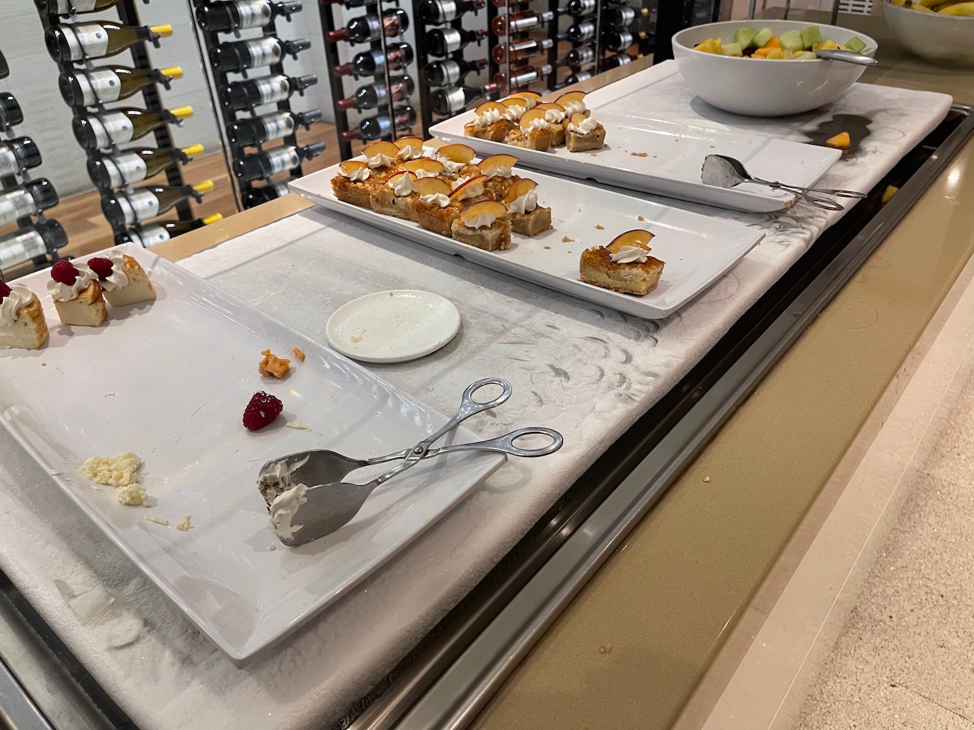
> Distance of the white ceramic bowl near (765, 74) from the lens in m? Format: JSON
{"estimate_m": 1.50}
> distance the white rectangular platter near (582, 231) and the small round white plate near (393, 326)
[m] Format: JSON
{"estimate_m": 0.30}
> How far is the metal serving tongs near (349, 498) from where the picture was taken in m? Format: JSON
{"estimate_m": 0.79}
